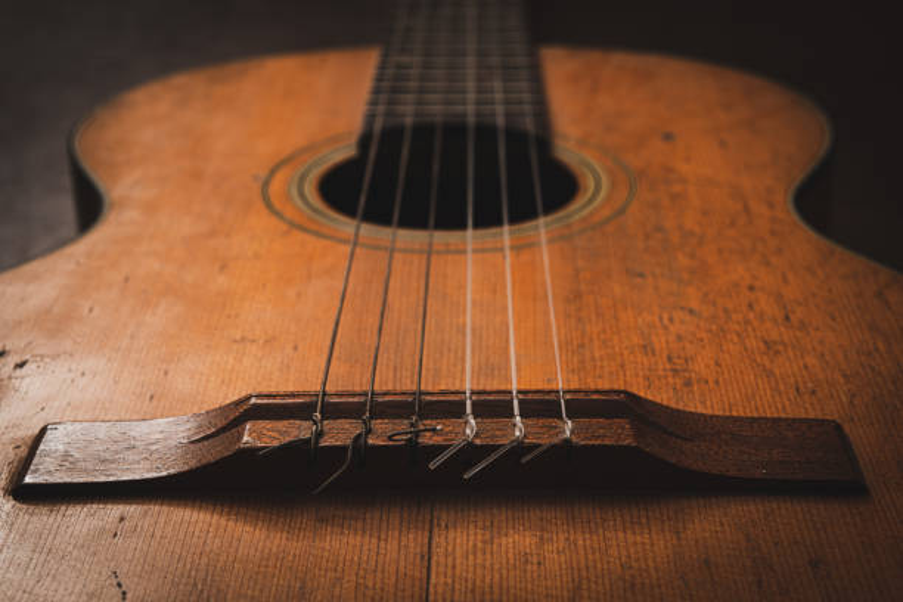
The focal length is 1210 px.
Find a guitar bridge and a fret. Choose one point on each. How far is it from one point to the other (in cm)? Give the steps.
Guitar bridge: at (391, 456), depth ~ 26.7 cm
Fret: at (464, 98), depth ~ 42.7 cm
Offset across the image ~ 10.8 cm
Depth offset = 42.7 - 26.7 = 16.0 cm
Distance = sqrt(offset across the image**2 + depth offset**2) = sqrt(10.8**2 + 16.0**2) = 19.3 cm
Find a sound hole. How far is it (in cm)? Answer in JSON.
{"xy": [447, 180], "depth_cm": 42.7}
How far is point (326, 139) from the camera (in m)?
0.41
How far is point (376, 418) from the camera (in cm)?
27.4
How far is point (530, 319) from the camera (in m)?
0.31
